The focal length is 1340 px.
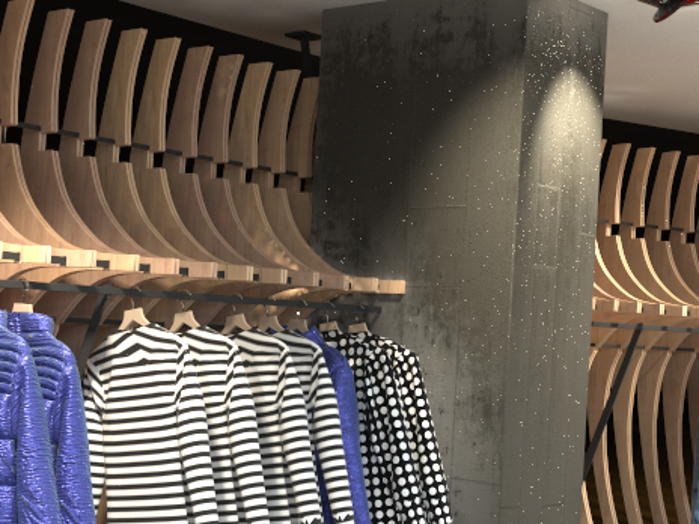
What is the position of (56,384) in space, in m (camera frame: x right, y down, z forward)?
(-0.91, 0.38, 4.16)

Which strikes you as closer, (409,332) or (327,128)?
(409,332)

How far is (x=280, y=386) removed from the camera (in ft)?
16.1

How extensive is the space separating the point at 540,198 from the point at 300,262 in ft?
3.57

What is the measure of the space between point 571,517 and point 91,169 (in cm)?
250

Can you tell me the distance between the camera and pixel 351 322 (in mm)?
5877

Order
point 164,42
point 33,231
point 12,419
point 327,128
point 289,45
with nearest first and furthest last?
point 12,419, point 33,231, point 164,42, point 327,128, point 289,45

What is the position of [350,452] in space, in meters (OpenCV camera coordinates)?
(0.00, 0.73, 5.10)

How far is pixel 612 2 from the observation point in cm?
567

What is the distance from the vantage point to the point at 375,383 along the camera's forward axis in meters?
5.28

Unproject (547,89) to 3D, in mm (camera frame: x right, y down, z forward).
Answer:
(815, -708, 5508)

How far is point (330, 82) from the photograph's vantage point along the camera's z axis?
19.9ft

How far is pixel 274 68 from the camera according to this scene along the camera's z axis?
830cm

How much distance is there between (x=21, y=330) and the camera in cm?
431

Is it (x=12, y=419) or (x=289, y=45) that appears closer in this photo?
(x=12, y=419)

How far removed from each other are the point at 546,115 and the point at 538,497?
1.58 m

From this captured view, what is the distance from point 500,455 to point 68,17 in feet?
7.91

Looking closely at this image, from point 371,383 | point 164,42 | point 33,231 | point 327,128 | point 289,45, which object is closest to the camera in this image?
point 33,231

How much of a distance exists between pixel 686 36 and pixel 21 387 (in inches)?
144

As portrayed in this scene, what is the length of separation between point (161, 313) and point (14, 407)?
158 cm

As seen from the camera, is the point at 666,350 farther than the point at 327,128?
Yes

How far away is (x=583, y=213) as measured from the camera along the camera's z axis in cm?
574

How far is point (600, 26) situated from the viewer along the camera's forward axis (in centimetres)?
582
